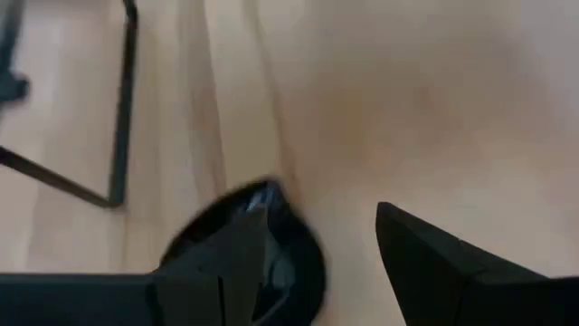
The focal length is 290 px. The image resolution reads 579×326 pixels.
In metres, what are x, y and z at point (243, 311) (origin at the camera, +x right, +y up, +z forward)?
(-0.012, -0.039, 0.076)

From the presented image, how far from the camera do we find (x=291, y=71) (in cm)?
24.8

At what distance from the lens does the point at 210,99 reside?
245 millimetres

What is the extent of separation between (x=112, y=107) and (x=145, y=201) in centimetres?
10.2

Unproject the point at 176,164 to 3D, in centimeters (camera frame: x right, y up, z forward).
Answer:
(-8.6, 0.0, 22.1)

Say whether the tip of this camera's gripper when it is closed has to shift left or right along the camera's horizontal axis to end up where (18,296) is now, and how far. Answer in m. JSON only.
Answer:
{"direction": "left", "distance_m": 0.044}

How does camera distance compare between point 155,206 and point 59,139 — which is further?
point 59,139

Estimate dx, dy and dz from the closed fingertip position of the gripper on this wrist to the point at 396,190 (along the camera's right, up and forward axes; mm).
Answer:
(59, 1, 84)

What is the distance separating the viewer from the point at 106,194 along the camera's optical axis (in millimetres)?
217

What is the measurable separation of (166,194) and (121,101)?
106 mm

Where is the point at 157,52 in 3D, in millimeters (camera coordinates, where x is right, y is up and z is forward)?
(-127, 106, 277)

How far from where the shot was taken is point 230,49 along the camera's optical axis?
0.27 metres

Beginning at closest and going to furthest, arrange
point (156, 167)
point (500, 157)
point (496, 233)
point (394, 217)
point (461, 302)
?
point (461, 302) < point (394, 217) < point (496, 233) < point (500, 157) < point (156, 167)

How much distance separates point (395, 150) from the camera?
0.21 metres

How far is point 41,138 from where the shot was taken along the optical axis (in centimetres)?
25.0

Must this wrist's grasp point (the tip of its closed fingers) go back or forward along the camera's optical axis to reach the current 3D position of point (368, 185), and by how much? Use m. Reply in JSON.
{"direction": "forward", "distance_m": 0.088}

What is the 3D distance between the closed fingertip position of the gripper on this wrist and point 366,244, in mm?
86

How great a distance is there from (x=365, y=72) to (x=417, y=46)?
0.05m

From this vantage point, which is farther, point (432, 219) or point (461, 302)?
point (432, 219)

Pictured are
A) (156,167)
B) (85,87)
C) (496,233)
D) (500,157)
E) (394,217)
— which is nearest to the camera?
(394,217)

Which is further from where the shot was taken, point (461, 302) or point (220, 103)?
point (220, 103)

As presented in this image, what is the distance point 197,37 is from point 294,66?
4.14 inches

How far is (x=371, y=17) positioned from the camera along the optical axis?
263 millimetres

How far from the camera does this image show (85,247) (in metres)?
0.20

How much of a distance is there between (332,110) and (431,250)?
169 millimetres

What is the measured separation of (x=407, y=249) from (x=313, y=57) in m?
0.21

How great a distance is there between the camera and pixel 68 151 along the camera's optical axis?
0.789 ft
